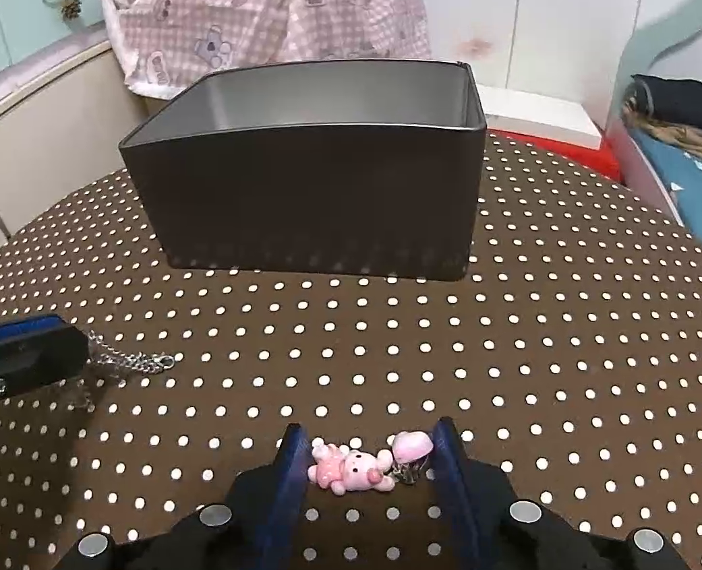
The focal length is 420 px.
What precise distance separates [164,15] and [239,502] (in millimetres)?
904

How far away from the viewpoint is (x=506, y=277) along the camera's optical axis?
0.565 feet

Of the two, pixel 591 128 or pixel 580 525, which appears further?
pixel 591 128

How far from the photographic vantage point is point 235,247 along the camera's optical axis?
0.585 feet

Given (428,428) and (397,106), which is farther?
(397,106)

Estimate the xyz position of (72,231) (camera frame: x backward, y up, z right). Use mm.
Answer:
(-236, 42, -188)

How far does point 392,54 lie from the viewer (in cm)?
94.6

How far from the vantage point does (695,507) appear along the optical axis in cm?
9.0

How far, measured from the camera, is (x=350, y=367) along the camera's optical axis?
5.71 inches

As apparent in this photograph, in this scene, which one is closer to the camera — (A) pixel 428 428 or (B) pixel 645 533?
(B) pixel 645 533

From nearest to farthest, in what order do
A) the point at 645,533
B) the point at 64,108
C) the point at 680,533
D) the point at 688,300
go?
the point at 645,533
the point at 680,533
the point at 688,300
the point at 64,108

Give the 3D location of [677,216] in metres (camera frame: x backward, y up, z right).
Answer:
(-0.726, 0.184, 0.731)

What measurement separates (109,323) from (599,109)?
5.160 ft

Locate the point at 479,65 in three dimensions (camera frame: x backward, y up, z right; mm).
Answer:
(-1249, 772, 428)

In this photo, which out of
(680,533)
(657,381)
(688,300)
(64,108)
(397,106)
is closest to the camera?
(680,533)

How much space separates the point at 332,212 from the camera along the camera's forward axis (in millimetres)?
157

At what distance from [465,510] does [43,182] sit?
0.878m

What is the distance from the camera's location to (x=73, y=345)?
11.9 centimetres

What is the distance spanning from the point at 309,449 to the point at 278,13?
730mm

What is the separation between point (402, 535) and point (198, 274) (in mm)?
144

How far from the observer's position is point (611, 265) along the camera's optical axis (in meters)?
0.174

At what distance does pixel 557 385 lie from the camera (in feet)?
0.433
